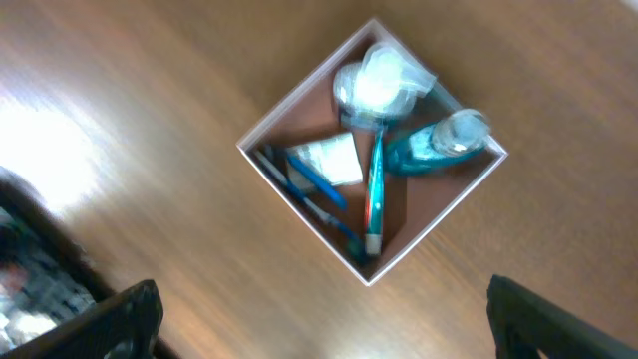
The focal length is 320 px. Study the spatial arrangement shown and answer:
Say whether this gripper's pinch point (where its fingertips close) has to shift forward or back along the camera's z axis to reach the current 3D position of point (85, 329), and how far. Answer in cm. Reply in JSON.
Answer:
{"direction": "back", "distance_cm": 2.9}

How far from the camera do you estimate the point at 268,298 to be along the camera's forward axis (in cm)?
41.7

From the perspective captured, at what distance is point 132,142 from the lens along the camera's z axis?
442mm

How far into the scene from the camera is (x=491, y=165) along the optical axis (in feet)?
1.086

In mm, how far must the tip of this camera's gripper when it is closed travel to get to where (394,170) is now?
311

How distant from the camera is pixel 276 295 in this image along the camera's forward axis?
417 mm

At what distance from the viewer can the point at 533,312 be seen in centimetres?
7.4

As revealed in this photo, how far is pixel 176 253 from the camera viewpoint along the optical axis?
0.427m

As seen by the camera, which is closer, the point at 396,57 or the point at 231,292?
the point at 396,57

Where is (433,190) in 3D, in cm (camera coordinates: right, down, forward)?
(15.1, 1.6, 41.7)

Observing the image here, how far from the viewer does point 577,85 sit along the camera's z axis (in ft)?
1.376

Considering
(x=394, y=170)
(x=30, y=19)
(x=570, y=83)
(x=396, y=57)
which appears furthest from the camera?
(x=30, y=19)

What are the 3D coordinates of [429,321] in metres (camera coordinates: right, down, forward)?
(0.142, 0.180, 0.405)

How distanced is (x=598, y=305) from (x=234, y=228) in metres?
0.466

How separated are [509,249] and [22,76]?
2.316 ft

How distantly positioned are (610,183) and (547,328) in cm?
46.8

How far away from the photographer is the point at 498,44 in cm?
42.9

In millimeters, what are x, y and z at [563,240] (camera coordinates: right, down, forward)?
(313, 79, 404)

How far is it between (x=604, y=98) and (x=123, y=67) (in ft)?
2.131

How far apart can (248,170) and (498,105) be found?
13.42 inches

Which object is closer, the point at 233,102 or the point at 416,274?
the point at 416,274

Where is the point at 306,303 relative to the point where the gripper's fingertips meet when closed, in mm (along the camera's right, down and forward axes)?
(-12, 126, 320)

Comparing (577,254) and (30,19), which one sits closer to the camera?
(577,254)

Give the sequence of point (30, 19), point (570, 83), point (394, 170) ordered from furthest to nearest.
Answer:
point (30, 19), point (570, 83), point (394, 170)

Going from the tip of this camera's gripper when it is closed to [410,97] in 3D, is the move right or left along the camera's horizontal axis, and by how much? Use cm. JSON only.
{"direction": "right", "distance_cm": 9.3}

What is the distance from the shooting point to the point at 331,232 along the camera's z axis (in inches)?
16.27

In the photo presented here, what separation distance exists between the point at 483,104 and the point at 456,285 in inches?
9.37
